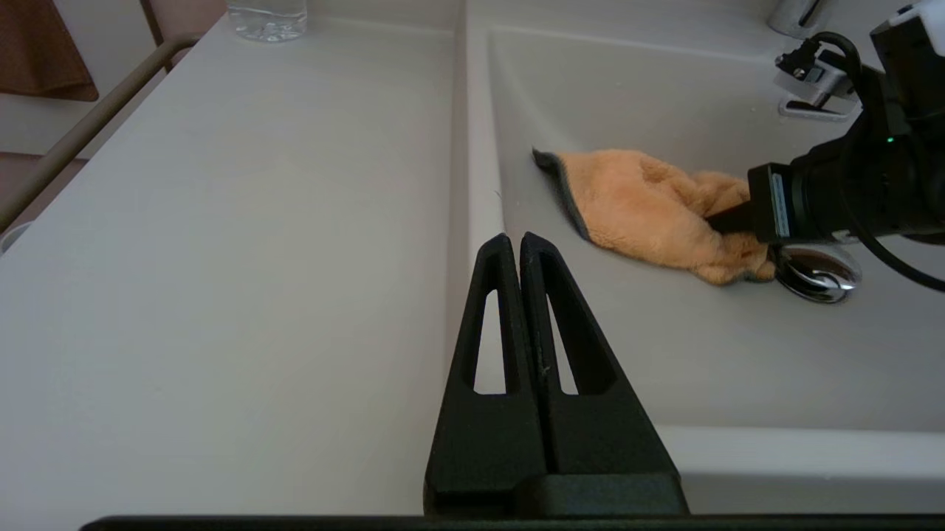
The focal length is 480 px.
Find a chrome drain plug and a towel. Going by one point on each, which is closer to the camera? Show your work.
Chrome drain plug: at (816, 268), depth ≈ 37.8 cm
Towel: at (642, 206), depth ≈ 34.2 cm
Comparison: 34.2 < 37.8
Closer to the camera: towel
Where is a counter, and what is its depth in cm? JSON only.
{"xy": [221, 258], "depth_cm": 25.4}
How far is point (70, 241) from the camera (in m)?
0.248
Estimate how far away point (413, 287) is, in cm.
25.8
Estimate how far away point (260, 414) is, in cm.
20.0
